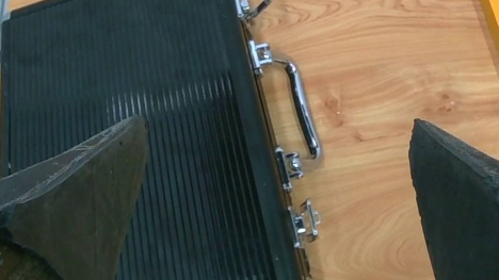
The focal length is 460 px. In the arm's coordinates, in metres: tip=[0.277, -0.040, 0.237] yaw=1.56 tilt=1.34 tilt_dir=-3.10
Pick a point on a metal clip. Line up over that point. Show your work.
Metal clip: at (307, 219)
Where the gripper would land: (329, 224)
Offset right in the picture ≈ -0.011 m
Offset up in the picture ≈ -0.004 m
Picture right, in the arm's axes = (cos(yaw), sin(yaw)) = (cos(1.56), sin(1.56)) = (0.011, 1.000)
Picture up, in the arm's axes = (-sin(yaw), cos(yaw)) = (-1.000, 0.011)
Move = offset right × picture right + offset up × picture up = -0.011 × (0.011, 1.000) + (-0.004) × (-1.000, 0.011) = (0.004, -0.011) m
New position = tip + move = (0.277, -0.040) + (0.004, -0.011) = (0.281, -0.051) m
Length of the move = √(0.004² + (-0.011)²) = 0.012 m
Lined up before the move (within 0.02 m)? 0.012 < 0.02, so yes
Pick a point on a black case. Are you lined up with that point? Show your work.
Black case: at (134, 47)
Where the gripper would land: (329, 224)
Offset right in the picture ≈ -0.143 m
Offset up in the picture ≈ 0.126 m
Picture right, in the arm's axes = (cos(yaw), sin(yaw)) = (cos(1.56), sin(1.56)) = (0.011, 1.000)
Picture up, in the arm's axes = (-sin(yaw), cos(yaw)) = (-1.000, 0.011)
Move = offset right × picture right + offset up × picture up = -0.143 × (0.011, 1.000) + 0.126 × (-1.000, 0.011) = (-0.128, -0.142) m
New position = tip + move = (0.277, -0.040) + (-0.128, -0.142) = (0.149, -0.182) m
Length of the move = √((-0.128)² + (-0.142)²) = 0.191 m
Lined up (within 0.02 m)? 0.191 ≥ 0.02, so no
